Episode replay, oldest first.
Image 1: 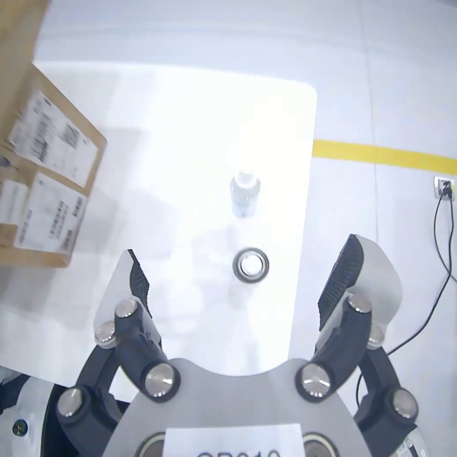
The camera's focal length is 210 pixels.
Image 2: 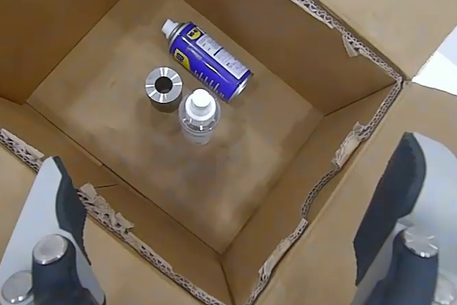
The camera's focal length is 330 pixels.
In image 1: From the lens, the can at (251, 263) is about 33.4 centimetres away.
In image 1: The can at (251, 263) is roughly 5.7 centimetres across.
